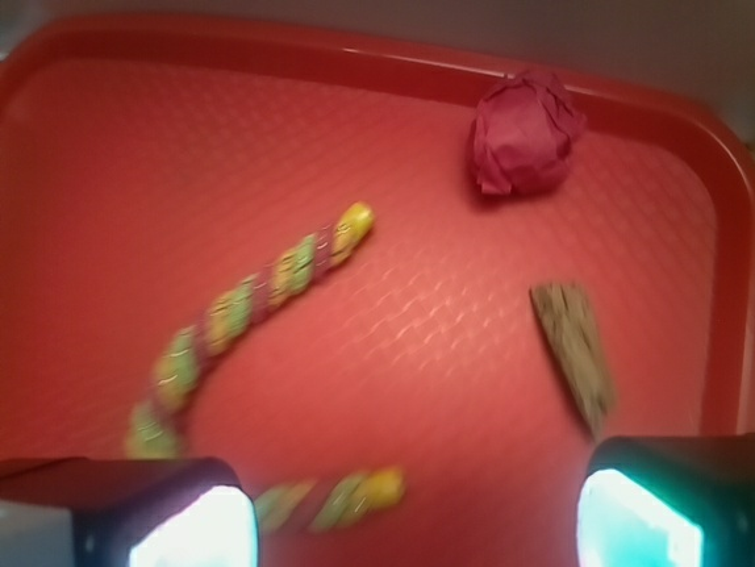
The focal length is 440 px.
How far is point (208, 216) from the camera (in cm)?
19.7
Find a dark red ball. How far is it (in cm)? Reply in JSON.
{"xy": [528, 133], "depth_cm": 16.7}
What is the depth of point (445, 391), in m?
0.186
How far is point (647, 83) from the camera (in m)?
0.190
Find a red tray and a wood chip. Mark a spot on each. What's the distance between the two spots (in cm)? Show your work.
Red tray: at (197, 130), depth ≈ 20.3 cm
Wood chip: at (575, 351), depth ≈ 17.6 cm
Gap across the image ≈ 19.9 cm
Depth gap = 20.3 − 17.6 = 2.7 cm
Total distance = √(gap across the image² + depth gap²) = √(19.9² + 2.7²) = 20.1 cm
